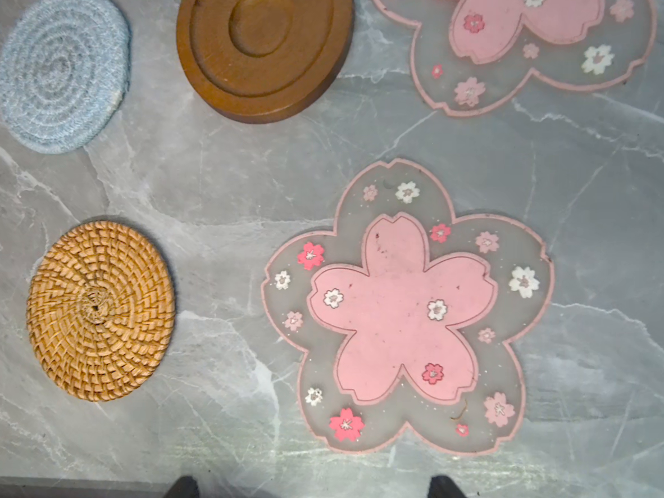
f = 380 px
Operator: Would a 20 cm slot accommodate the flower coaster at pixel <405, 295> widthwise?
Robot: yep
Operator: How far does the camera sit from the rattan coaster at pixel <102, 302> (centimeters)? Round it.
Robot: roughly 25 cm
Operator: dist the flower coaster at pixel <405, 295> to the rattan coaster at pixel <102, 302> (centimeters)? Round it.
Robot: roughly 19 cm
